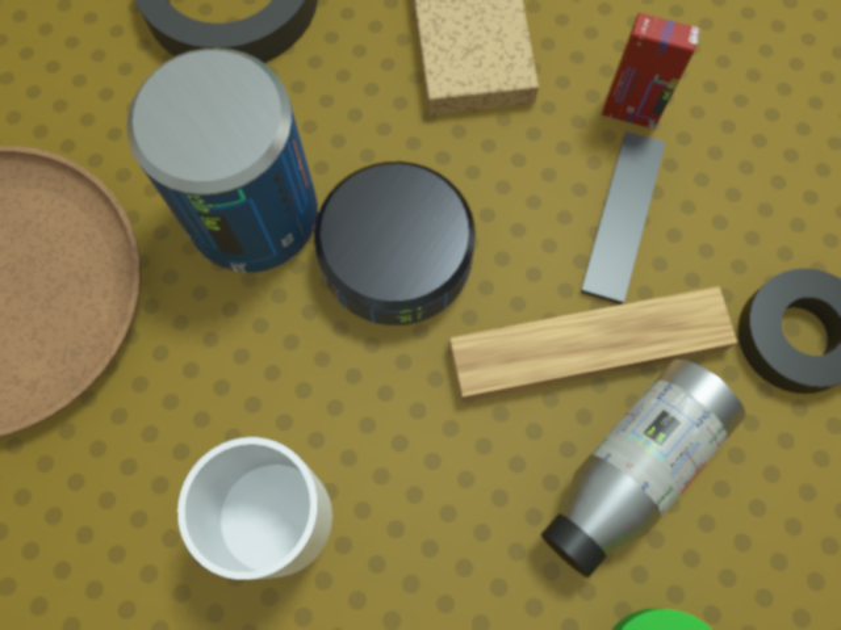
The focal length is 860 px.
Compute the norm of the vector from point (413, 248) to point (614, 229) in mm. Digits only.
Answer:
118
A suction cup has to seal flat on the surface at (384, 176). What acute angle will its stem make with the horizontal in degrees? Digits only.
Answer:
90
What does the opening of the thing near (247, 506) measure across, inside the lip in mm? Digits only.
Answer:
54
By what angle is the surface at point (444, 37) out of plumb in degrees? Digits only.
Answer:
90
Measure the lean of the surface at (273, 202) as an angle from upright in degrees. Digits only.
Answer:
0
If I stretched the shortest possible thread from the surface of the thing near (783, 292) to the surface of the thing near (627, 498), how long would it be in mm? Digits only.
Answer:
34
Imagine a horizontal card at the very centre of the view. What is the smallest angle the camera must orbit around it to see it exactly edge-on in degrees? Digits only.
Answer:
73
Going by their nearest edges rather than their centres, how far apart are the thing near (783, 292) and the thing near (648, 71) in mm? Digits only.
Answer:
110
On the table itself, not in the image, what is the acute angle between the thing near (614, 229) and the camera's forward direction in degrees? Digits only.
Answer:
18
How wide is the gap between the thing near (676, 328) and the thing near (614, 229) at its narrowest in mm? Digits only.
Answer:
4
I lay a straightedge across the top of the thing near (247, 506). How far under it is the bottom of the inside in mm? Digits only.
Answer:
66
